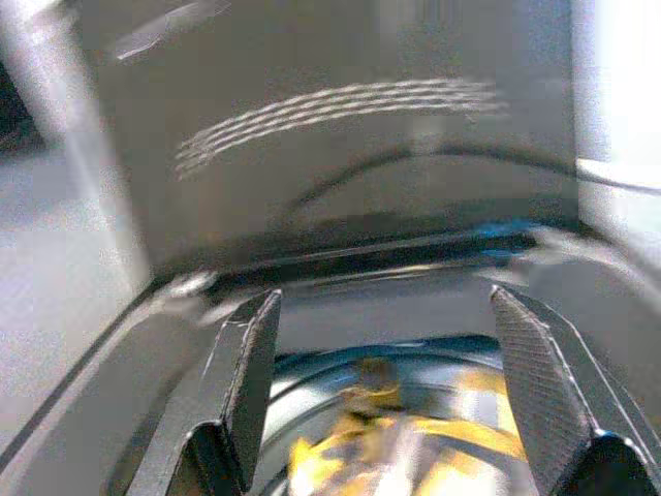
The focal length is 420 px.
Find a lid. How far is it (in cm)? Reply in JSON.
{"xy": [281, 128], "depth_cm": 33.2}
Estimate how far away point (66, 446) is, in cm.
27.3
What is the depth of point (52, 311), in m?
0.492
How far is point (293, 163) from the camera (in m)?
0.341
